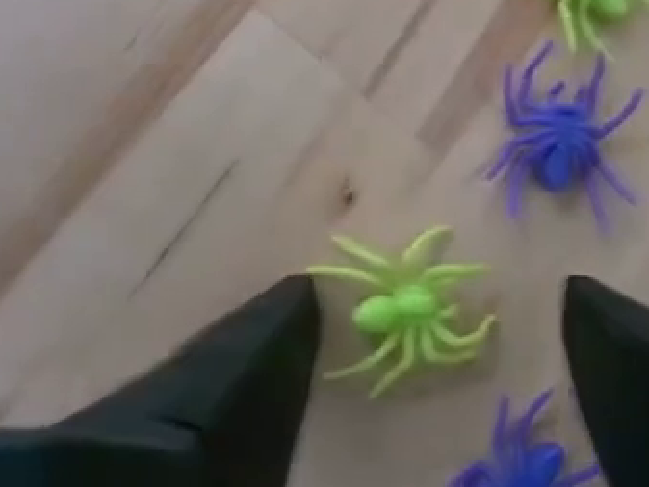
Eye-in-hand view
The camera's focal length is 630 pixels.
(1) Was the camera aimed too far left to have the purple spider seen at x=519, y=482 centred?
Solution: yes
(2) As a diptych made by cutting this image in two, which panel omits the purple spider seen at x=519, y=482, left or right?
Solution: left
